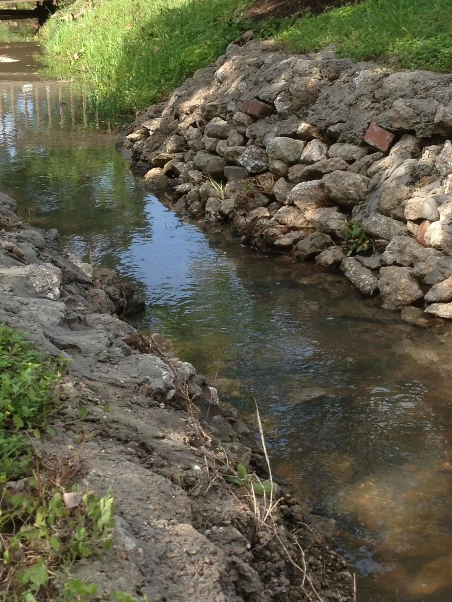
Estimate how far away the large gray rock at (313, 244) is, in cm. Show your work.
Edge pixels: (295, 256), (328, 235)
True span ≈ 41.5 cm
Span in the image = √((328 − 295)² + (256 − 235)²) = 39 px
Focal length ≈ 710 px
Distance from the camera = focal length × true span ÷ span in the image = 710 × 41.5 ÷ 39 = 755.5 cm
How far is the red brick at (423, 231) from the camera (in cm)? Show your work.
Edge pixels: (426, 220), (422, 245)
True span ≈ 24.1 cm
Span in the image = √((426 − 422)² + (245 − 220)²) = 25 px
Distance from the camera = focal length × true span ÷ span in the image = 710 × 24.1 ÷ 25 = 684.4 cm
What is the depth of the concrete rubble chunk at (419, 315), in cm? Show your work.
Edge pixels: (402, 308), (441, 324)
True span ≈ 36.9 cm
Span in the image = √((441 − 402)² + (324 − 308)²) = 42 px
Distance from the camera = focal length × true span ÷ span in the image = 710 × 36.9 ÷ 42 = 623.8 cm
